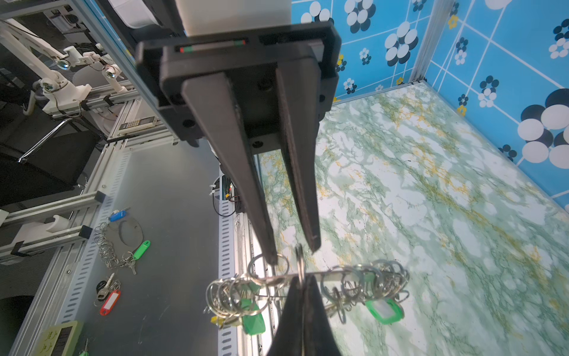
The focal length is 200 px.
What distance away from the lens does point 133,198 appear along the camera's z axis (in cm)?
62.5

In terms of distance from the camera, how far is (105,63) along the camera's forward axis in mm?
889

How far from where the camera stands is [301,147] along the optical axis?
0.091m

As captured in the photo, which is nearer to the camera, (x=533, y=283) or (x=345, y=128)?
(x=533, y=283)

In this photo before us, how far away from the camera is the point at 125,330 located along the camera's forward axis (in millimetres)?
432

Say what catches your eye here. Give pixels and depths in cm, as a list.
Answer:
- grey bench (172, 216): 57.6 cm
- red tag (109, 303): 45.8 cm

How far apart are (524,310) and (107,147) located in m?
1.304

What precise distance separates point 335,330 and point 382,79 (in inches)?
33.06

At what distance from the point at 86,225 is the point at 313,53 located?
827 millimetres

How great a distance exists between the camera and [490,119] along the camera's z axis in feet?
2.056

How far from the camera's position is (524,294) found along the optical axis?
0.400m

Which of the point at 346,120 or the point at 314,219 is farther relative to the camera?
the point at 346,120

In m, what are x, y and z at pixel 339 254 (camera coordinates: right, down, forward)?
(0.092, 0.183, 0.477)

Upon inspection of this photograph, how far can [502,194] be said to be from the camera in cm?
51.9

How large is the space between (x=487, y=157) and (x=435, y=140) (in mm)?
142

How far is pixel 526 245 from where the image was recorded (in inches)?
17.63

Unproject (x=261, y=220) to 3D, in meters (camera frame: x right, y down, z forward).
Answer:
(-0.017, 0.020, 0.088)

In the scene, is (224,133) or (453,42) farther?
(453,42)
